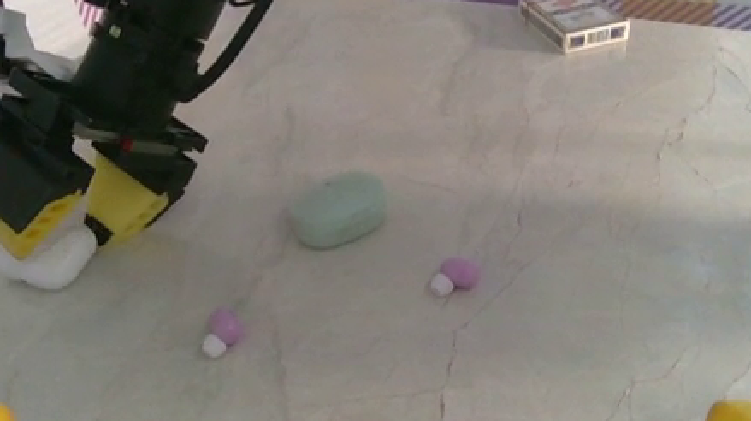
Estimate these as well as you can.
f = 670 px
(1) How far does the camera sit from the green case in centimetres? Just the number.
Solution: 39.8
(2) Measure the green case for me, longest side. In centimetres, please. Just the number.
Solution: 6.0
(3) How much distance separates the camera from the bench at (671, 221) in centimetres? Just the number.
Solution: 39.2
